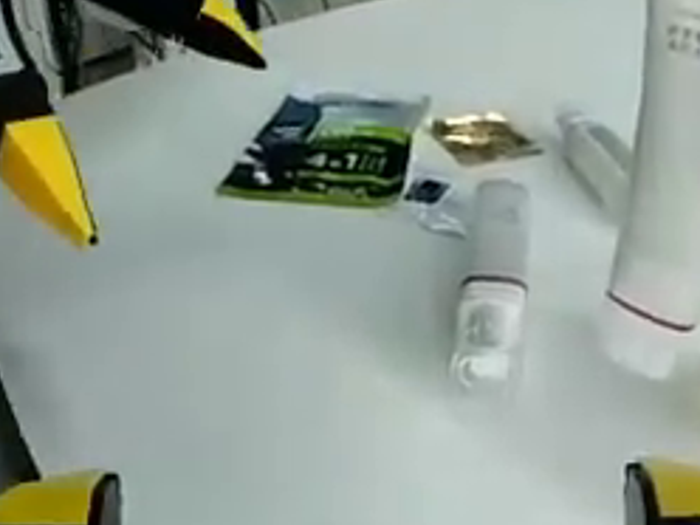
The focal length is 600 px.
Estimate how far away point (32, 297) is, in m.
0.293
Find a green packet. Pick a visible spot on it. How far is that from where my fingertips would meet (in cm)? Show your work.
Where the fingertips would meet: at (423, 459), depth ≈ 12.8 cm
Green packet: at (328, 148), depth ≈ 40.8 cm
Forward = object depth - fingertip depth = 40.8 - 12.8 = 28.0 cm
Right of the fingertips ≈ -4.2 cm
Down from the fingertips ≈ -10.1 cm
Straight-line distance = sqrt(forward^2 + right^2 + down^2) = sqrt(28.0^2 + (-4.2)^2 + (-10.1)^2) = 30.1 cm
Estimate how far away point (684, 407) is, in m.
0.217
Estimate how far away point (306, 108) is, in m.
0.470
